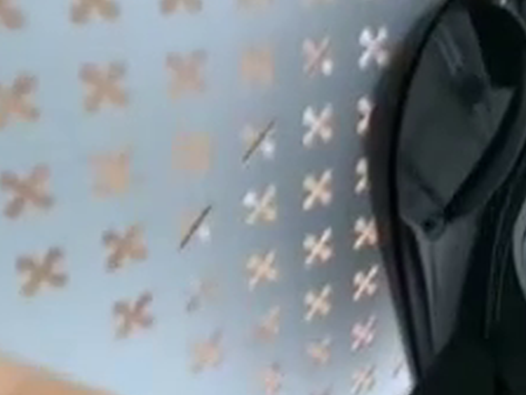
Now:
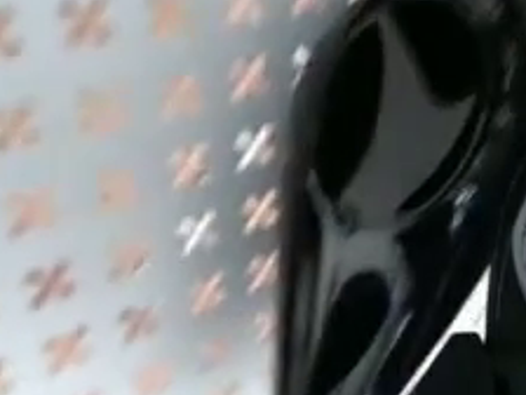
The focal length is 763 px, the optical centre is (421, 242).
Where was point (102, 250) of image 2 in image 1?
[242, 196]
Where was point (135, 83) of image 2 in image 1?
[287, 41]
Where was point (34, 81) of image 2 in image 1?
[209, 31]
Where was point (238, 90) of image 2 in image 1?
[366, 56]
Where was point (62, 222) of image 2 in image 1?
[214, 166]
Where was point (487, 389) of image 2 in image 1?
on the gripper
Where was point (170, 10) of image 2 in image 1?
out of view
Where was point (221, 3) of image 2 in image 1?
out of view
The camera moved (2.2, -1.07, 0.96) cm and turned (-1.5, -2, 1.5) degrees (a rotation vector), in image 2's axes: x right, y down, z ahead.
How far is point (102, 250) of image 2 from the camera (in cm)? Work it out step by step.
In image 1: (242, 196)
Lens distortion: small
Without the rotation = (242, 196) rotated by (1.5, 2, -1.5) degrees = (268, 181)
Parallax in x = 268 - 102 = 166 px
Pixels from centre = 268 - 421 = -153 px
Depth = (focal length * move right - pixels from centre * move ahead) / parallax = (763 * 2.2 - (-153) * 0.96) / 166 = (1678.6 - (-146.88)) / 166 = 1825.48 / 166 = 11.0 cm
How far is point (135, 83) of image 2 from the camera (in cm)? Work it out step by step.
In image 1: (287, 41)
Lens distortion: small
Without the rotation = (287, 41) rotated by (1.5, 2, -1.5) degrees = (308, 24)
Parallax in x = 308 - 135 = 173 px
Pixels from centre = 308 - 421 = -113 px
Depth = (focal length * move right - pixels from centre * move ahead) / parallax = (763 * 2.2 - (-113) * 0.96) / 173 = (1678.6 - (-108.48)) / 173 = 1787.08 / 173 = 10.3 cm
